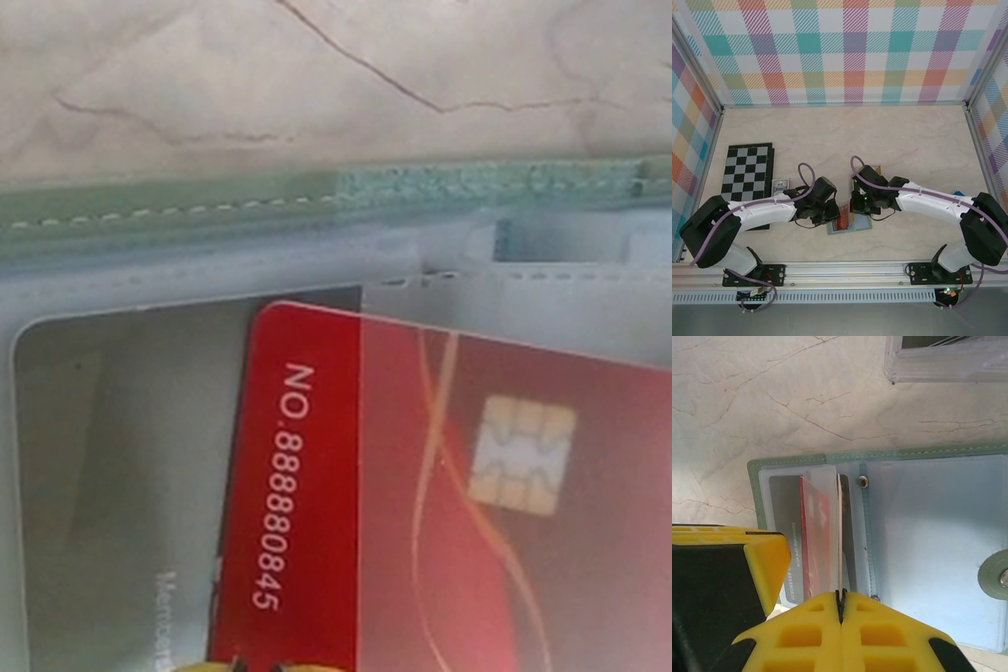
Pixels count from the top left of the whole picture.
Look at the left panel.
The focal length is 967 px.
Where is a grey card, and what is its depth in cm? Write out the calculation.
Position in the image: (108, 496)
Edges: (23, 514), (222, 506)
Span in pixels = √((222 - 23)² + (514 - 506)²) = 199 px
Physical span ≈ 2.2 cm
Depth = focal length × physical span / span in pixels = 967 × 2.2 / 199 = 10.7 cm
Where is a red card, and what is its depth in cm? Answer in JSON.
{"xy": [538, 545], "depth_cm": 9.3}
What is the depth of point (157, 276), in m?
0.097
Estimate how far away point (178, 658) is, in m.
0.111
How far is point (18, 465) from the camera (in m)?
0.096
